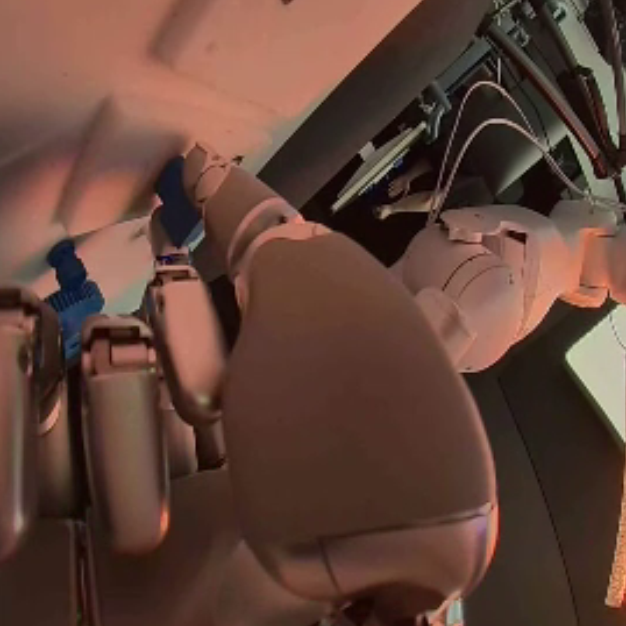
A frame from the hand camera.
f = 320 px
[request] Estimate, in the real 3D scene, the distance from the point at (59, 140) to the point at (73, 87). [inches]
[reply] 0.7 inches
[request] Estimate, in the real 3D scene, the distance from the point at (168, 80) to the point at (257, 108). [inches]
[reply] 2.5 inches
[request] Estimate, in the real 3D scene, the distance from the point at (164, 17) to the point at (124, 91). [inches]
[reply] 0.9 inches
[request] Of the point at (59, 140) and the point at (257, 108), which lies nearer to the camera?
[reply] the point at (59, 140)
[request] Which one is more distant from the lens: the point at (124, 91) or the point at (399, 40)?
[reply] the point at (399, 40)
